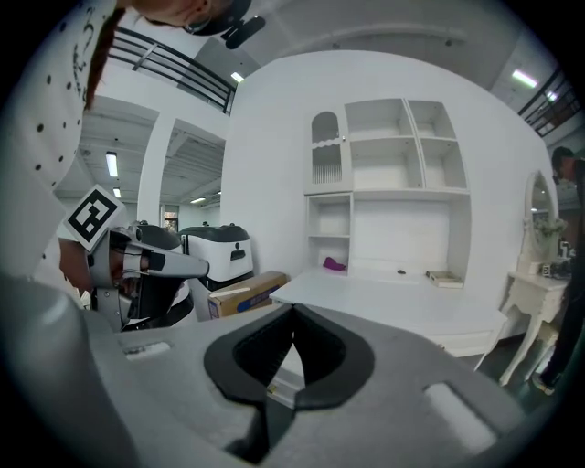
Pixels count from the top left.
Input: What depth does the camera see the point at column 281, row 238 at, in cm?
Output: About 122.4 cm.
Input: Estimate the camera's range to the point at column 301, row 120. (Unit: cm)
Output: It's roughly 108.7 cm from the lens.
Input: Q: distance between the point at column 281, row 293 and the point at column 301, row 120, in cm?
Output: roughly 144.4 cm
Input: farther from camera: the point at column 259, row 306 or the point at column 170, row 174?
Output: My answer is the point at column 170, row 174.
Input: Farther one, the point at column 281, row 293 or the point at column 292, row 232?
Output: The farther one is the point at column 292, row 232.
Input: What's the range from the camera to the point at column 360, row 160, in cm?
Output: 88.2 cm from the camera.
Input: Measure the straight-line distance from the point at column 281, row 238 to the point at column 360, row 160. (Unit: cm)
Output: It's about 89.4 cm.
